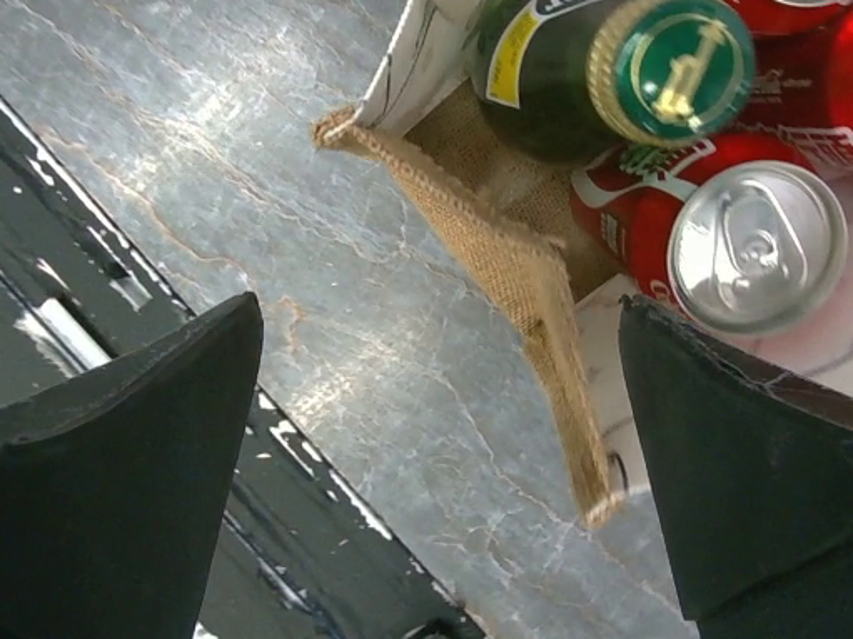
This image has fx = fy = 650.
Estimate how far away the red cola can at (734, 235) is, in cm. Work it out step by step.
Actual size ≈ 7.0 cm
Endpoints: (609, 251), (844, 221)
Apparent size = sqrt((844 - 609)^2 + (251 - 221)^2) = 237 px
Depth = focal length * actual size / apparent size = 650 * 7.0 / 237 = 19.2 cm
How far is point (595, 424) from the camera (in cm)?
16.2
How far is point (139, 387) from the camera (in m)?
0.09
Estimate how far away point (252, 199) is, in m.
0.31
